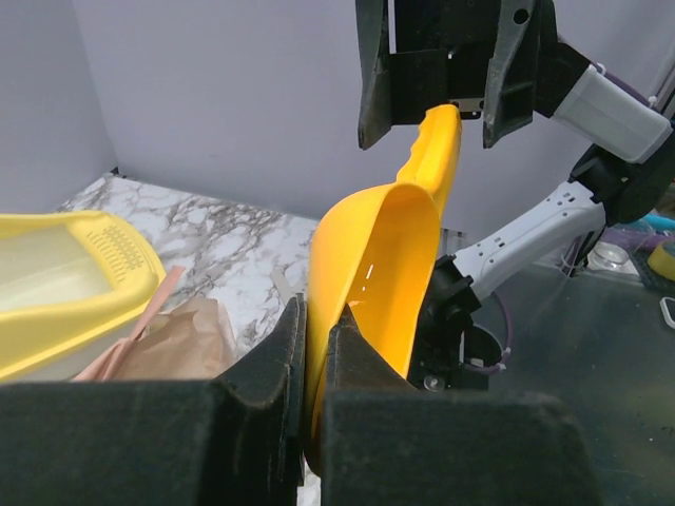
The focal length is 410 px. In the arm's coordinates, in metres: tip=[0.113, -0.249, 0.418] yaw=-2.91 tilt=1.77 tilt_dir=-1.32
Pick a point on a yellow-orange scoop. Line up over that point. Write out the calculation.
Yellow-orange scoop: at (383, 250)
Spot straight below the gripper: (322, 310)
Gap right in the image: about 0.027 m
Gap up in the image: about 0.048 m
Image right, in the arm's axes = (cos(yaw), sin(yaw)) = (cos(-2.91), sin(-2.91)) = (-0.973, -0.230)
Image up, in the arm's axes = (-sin(yaw), cos(yaw)) = (0.230, -0.973)
Move = gap right * image right + gap up * image up = 0.027 * (-0.973, -0.230) + 0.048 * (0.230, -0.973) = (-0.015, -0.053) m
Target = tip + move = (0.113, -0.249) + (-0.015, -0.053) = (0.098, -0.302) m
Distance to move = sqrt((-0.015)^2 + (-0.053)^2) = 0.055 m
Lined up before moving (within 0.02 m)? 0.055 >= 0.02, so no
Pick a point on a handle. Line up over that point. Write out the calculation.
Handle: at (429, 168)
Spot straight below the gripper: (322, 310)
Gap right in the image: about 0.047 m
Gap up in the image: about 0.079 m
Image right, in the arm's axes = (cos(yaw), sin(yaw)) = (cos(-2.91), sin(-2.91)) = (-0.973, -0.230)
Image up, in the arm's axes = (-sin(yaw), cos(yaw)) = (0.230, -0.973)
Move = gap right * image right + gap up * image up = 0.047 * (-0.973, -0.230) + 0.079 * (0.230, -0.973) = (-0.028, -0.088) m
Target = tip + move = (0.113, -0.249) + (-0.028, -0.088) = (0.085, -0.337) m
Distance to move = sqrt((-0.028)^2 + (-0.088)^2) = 0.092 m
Lined up before moving (within 0.02 m)? 0.092 >= 0.02, so no
